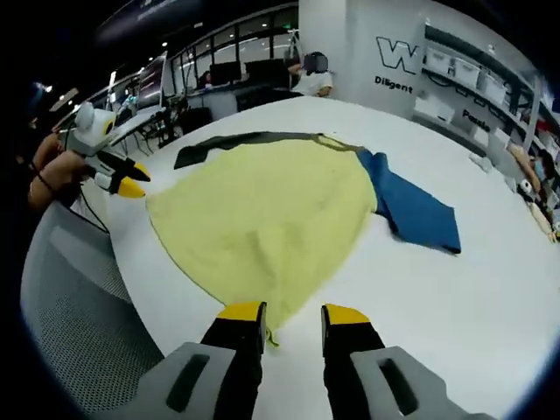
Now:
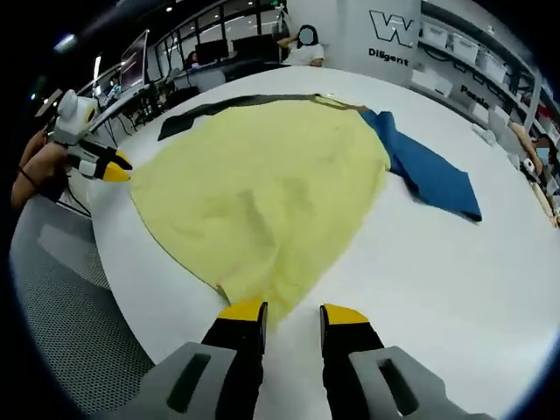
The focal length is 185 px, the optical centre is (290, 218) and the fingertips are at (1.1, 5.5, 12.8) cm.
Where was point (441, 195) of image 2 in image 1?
[421, 232]
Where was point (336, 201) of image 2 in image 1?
[325, 243]
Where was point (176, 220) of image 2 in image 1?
[194, 250]
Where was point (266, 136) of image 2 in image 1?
[272, 179]
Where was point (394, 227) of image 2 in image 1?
[372, 264]
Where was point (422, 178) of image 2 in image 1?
[404, 218]
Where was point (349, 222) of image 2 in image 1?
[333, 262]
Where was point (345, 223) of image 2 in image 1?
[330, 263]
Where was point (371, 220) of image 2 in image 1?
[352, 259]
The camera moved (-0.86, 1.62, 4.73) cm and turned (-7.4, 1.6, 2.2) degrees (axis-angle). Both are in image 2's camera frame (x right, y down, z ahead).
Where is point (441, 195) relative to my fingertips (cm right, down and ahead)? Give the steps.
Same point in image 1: (421, 232)
Lens distortion: too large to triangulate
Estimated depth ≈ 18.2 cm
Right of the camera ≈ 19.9 cm
Down from the camera ≈ -3.1 cm
From the fingertips = (right, down, depth) − fingertips = (19.9, -3.1, 18.2) − (1.1, 5.5, 12.8) = (18.8, -8.6, 5.4) cm
Between the fingers? no
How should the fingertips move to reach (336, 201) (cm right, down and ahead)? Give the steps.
Same point in image 1: (325, 243)
Lens distortion: small
With the camera's turn undone = (325, 243) rotated by (7.4, -1.6, -2.2) degrees = (320, 218)
Shift in y = 218 − 201 = 17 px
Pixels from centre = 218 − 218 = 0 px
Depth = (focal length × move down − pixels from centre × move ahead) ÷ shift = (185 × 1.62 − 0 × 4.73) ÷ 17 = (299.7 − 0) ÷ 17 = 299.7 ÷ 17 = 17.6 cm
Right of the camera = (x − centre x) × depth ÷ focal length = (336 − 290) × 17.6 ÷ 185 = 4.4 cm
Down from the camera = (y − centre y) × depth ÷ focal length = (201 − 218) × 17.6 ÷ 185 = -1.6 cm
From the fingertips = (right, down, depth) − fingertips = (4.4, -1.6, 17.6) − (1.1, 5.5, 12.8) = (3.3, -7.1, 4.8) cm
Between the fingers? no
